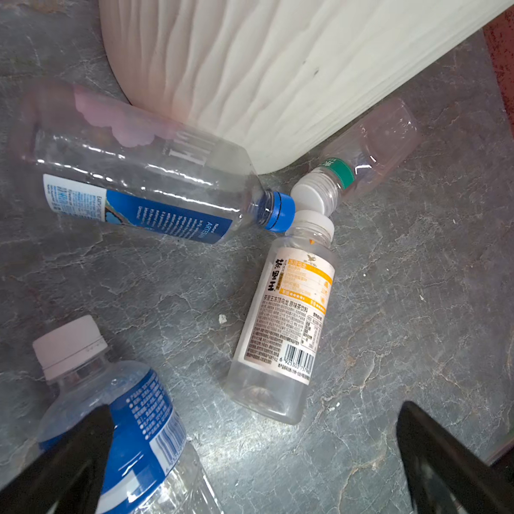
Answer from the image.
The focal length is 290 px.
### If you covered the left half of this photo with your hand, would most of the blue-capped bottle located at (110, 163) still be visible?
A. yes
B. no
B

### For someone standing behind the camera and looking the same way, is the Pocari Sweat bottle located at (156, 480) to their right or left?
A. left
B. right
A

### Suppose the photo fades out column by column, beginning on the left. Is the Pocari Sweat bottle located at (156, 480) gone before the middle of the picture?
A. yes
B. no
A

